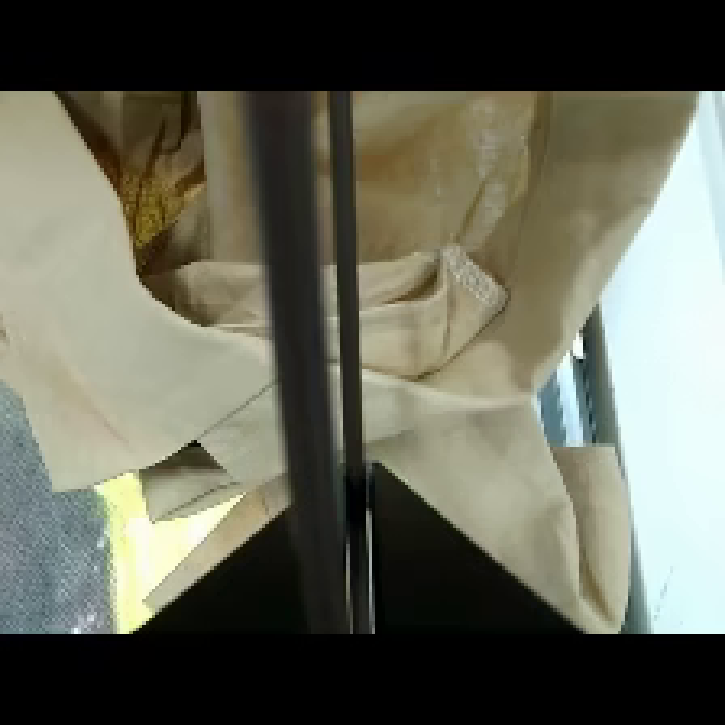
> Depth ordering question: point (383, 199) in front of point (671, 315) relative to the camera?
Yep
> I want to know how far point (121, 593) is from the camera. Measure in centimeters. No need to be exact. Leave out the unit.
28
> depth from camera for point (713, 344)
Measure in centimeters. No need to be exact. Leave out the unit.
32
> Estimate the real-world distance between point (121, 593) and point (713, 344). Measure in centimeters. No need to be exact. Leave out the unit.
26
> Distance from point (221, 176) to point (671, 315)? Measure in centimeters. No need to be exact. Leave out the unit.
20
> How far does point (221, 176) lie from the point of view of this shot? Measure in centimeters. No need to be exact. Leave out the unit.
22
